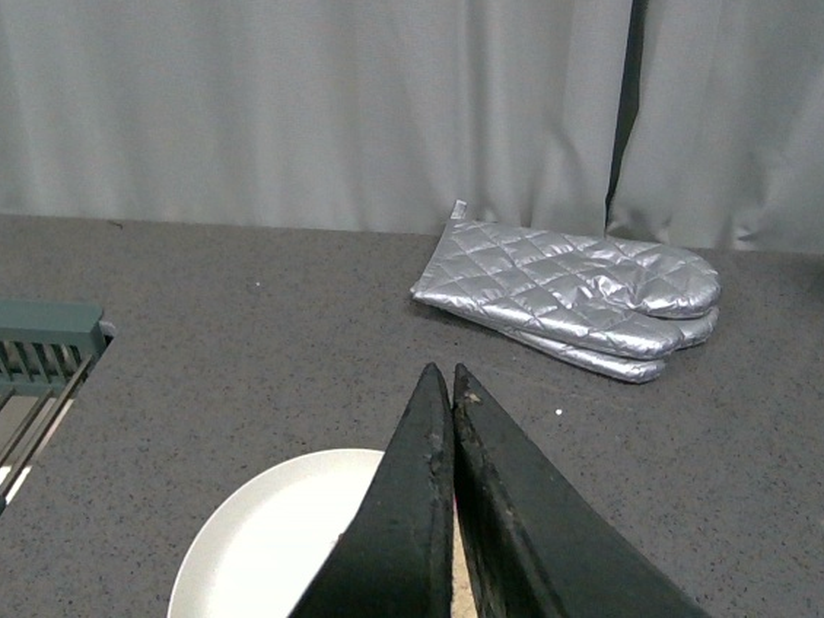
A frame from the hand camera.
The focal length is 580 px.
(1) Find the left/right offset of the plate at <279, 545> relative to the tips of the gripper. Use cm. Answer in JSON. Use signs: + is right.
Solution: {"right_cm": -7.2}
(2) how much further does the gripper need to advance to be level with the plate at <279, 545>
Use cm. Answer in JSON.
Solution: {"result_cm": 14.2}
